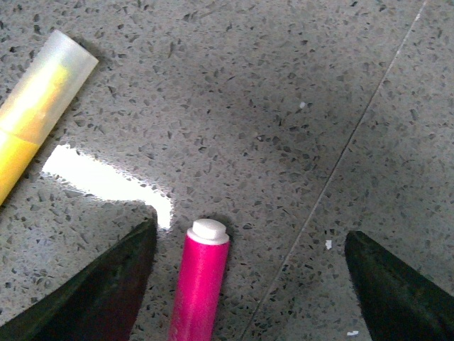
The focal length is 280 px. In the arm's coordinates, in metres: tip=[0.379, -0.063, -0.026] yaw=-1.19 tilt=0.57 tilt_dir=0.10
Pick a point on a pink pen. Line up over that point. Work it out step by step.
Pink pen: pixel (200, 285)
Where the gripper would land: (245, 234)
Offset right in the picture ~ -0.018 m
Offset up in the picture ~ -0.014 m
Picture right, in the arm's axes = (cos(yaw), sin(yaw)) = (cos(-1.19), sin(-1.19)) = (0.372, -0.928)
Picture up, in the arm's axes = (-sin(yaw), cos(yaw)) = (0.928, 0.372)
Move = offset right * picture right + offset up * picture up = -0.018 * (0.372, -0.928) + (-0.014) * (0.928, 0.372) = (-0.020, 0.011) m
New position = tip + move = (0.379, -0.063) + (-0.020, 0.011) = (0.359, -0.052) m
Distance to move = sqrt((-0.020)**2 + 0.011**2) = 0.023 m
Already lined up (within 0.02 m)? 0.023 >= 0.02, so no
